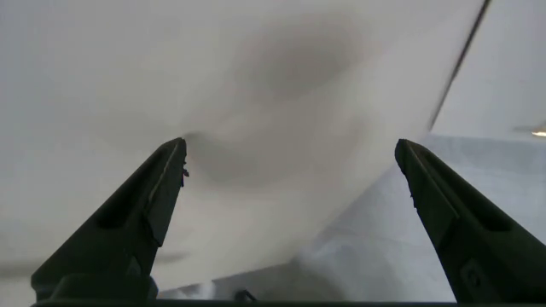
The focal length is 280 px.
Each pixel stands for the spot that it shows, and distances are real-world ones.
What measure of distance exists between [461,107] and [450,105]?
0.058ft

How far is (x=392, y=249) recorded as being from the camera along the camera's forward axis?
632 mm

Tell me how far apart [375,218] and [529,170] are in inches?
12.79

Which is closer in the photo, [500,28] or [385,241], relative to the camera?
[500,28]

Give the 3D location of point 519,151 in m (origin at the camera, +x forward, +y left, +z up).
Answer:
(0.594, -0.532, 0.002)

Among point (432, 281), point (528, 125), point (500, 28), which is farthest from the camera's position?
point (432, 281)

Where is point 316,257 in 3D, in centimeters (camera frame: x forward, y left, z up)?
(68.7, -11.4, -25.8)

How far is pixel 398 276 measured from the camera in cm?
61.2

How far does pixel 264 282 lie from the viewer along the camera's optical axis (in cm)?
71.7

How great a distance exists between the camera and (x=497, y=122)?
464 millimetres

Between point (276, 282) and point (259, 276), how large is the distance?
4.9 centimetres

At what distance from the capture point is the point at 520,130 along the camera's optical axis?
475 mm

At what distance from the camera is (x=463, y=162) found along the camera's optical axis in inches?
24.68

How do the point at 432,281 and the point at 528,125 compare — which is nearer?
the point at 528,125

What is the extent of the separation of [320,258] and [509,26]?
1.879 feet

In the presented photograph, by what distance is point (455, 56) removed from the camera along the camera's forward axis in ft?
1.106

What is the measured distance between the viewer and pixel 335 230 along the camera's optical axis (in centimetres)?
69.2

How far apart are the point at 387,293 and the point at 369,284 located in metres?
0.040

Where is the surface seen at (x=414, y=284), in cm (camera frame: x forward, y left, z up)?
(59.7, -30.9, -28.4)

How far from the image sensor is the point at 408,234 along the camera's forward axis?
2.064 ft

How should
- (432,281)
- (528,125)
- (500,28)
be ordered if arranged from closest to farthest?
(500,28) → (528,125) → (432,281)

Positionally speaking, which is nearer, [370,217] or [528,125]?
[528,125]

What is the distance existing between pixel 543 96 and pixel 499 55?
12.1 centimetres
